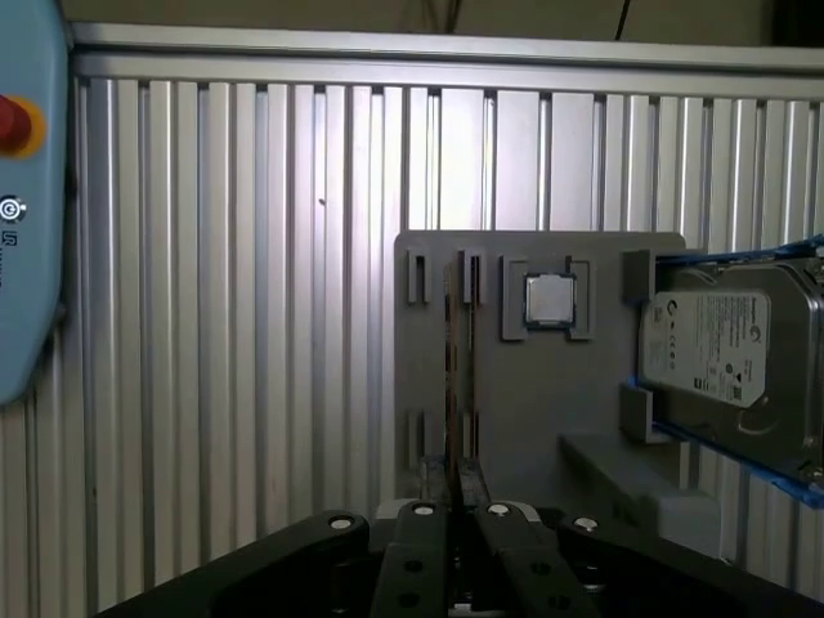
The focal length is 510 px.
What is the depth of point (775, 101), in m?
0.36
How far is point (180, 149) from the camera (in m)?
0.35
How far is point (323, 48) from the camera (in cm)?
34.5
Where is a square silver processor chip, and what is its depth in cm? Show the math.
Pixel: (550, 292)
Edge pixels: (550, 274), (550, 326)
Span in the image = 326 - 274 = 52 px
Physical span: about 3.5 cm
Depth = focal length * physical span / span in the image = 510 * 3.5 / 52 = 34.3 cm
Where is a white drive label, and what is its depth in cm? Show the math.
Pixel: (704, 340)
Edge pixels: (702, 395), (707, 293)
Span in the image = sqrt((707 - 702)^2 + (395 - 293)^2) = 102 px
Physical span: about 5.7 cm
Depth = focal length * physical span / span in the image = 510 * 5.7 / 102 = 28.5 cm
